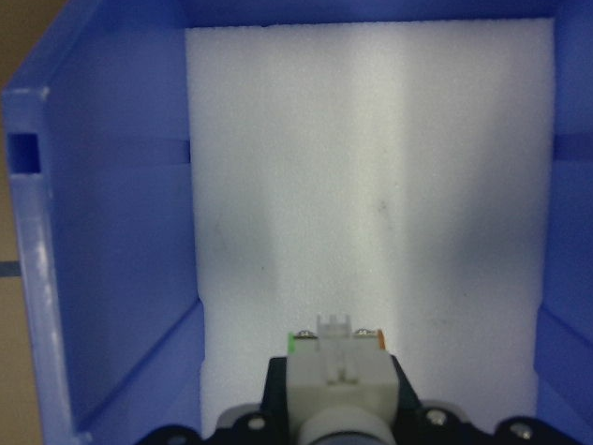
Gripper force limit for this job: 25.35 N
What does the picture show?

A gripper is held over an empty blue plastic bin with a white, foam-like sheet on its floor.

Please determine how far apart the point located at (338, 372) and the surface at (146, 112) are. Roughly is fine.

0.13 metres

Work out how far the surface at (395, 144) is from the camera's viewpoint. Roughly is fine.

0.23 metres

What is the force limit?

The gripper force limit is 25.35 N.

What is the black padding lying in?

The padding is white, in a blue bin.

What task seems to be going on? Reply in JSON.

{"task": "possibly bin picking or placing", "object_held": null, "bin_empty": true}

